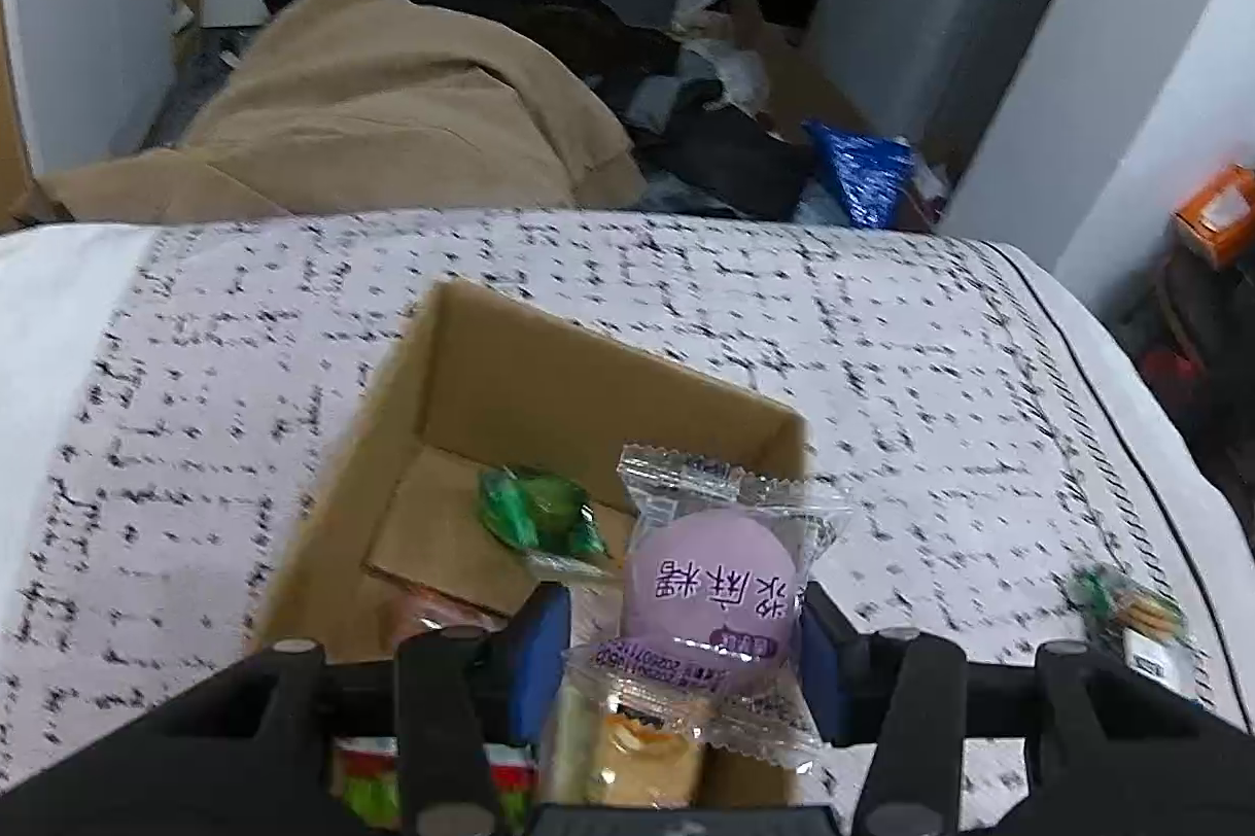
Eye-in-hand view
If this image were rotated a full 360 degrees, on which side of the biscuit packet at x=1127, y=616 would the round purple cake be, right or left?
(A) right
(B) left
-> (B)
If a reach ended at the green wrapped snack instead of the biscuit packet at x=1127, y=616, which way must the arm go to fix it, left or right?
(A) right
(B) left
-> (A)
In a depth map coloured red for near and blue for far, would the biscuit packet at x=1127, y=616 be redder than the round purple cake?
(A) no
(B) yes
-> (A)
